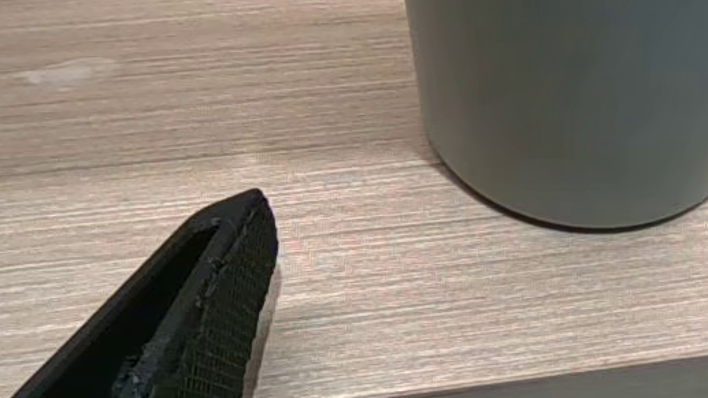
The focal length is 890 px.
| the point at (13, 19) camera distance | 199 millimetres |
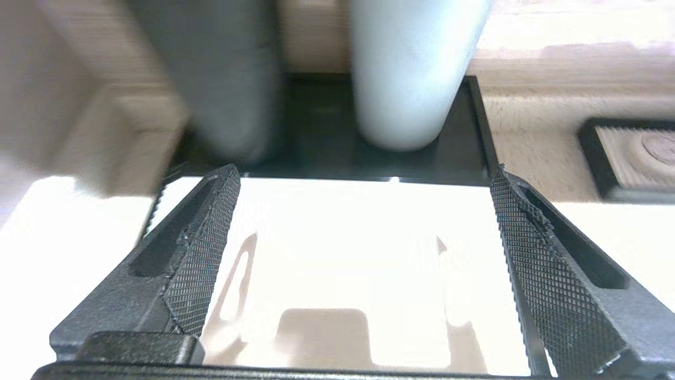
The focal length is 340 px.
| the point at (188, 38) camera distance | 154 millimetres |
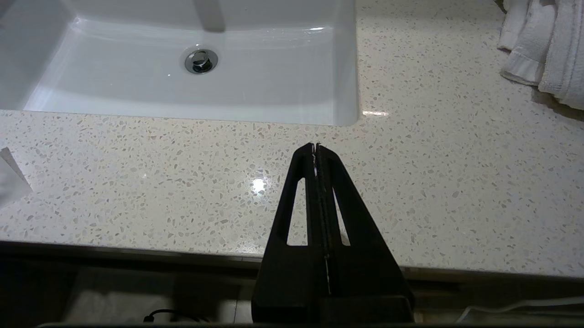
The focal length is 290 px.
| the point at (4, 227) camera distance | 226 millimetres |
